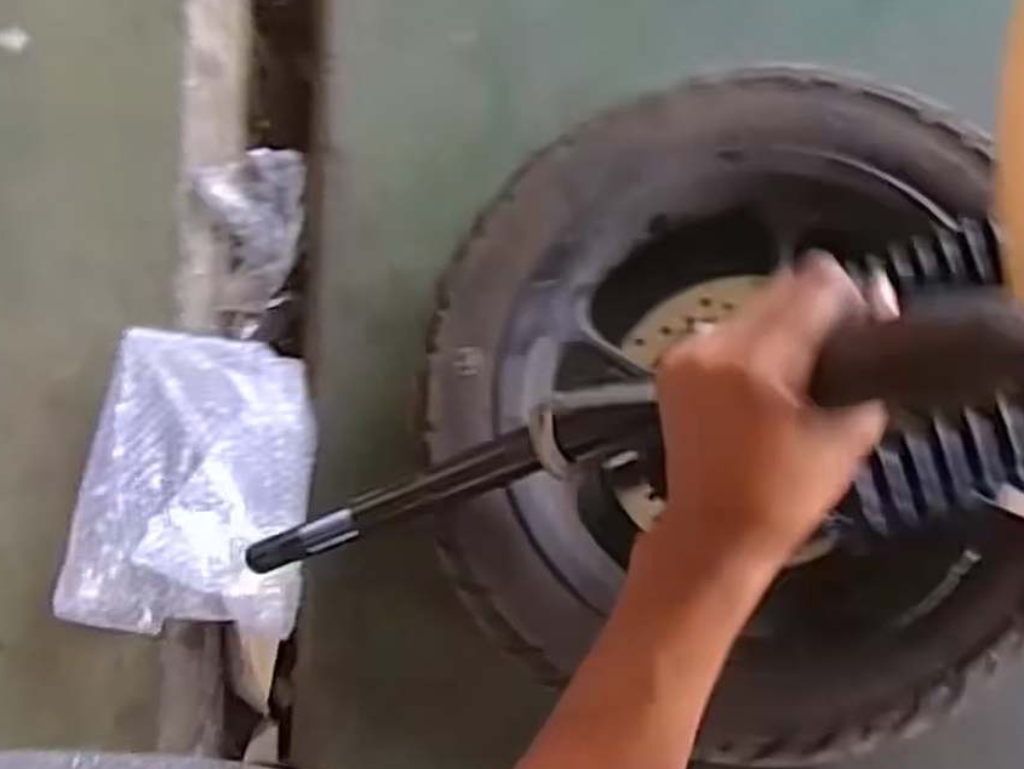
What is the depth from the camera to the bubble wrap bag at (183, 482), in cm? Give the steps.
Edges: (152, 329), (152, 636)
Actual size across the line of sight ~ 23.4 cm
Size in pixels = 636 - 329 = 307 px
Focal length ~ 920 px
Distance from the camera = focal length * actual size / size in pixels = 920 * 23.4 / 307 = 70.1 cm
